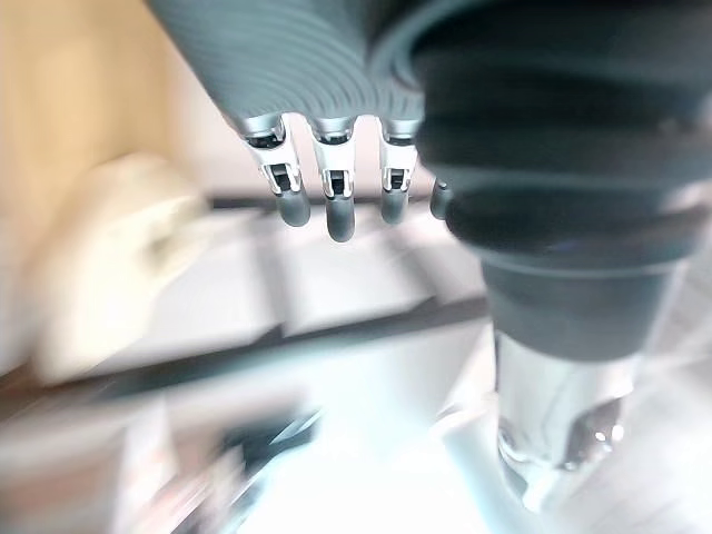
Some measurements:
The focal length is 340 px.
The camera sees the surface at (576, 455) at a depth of 66mm.
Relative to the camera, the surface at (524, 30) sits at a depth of 42mm.
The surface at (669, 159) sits 43mm from the camera.
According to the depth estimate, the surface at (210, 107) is 385mm from the camera.
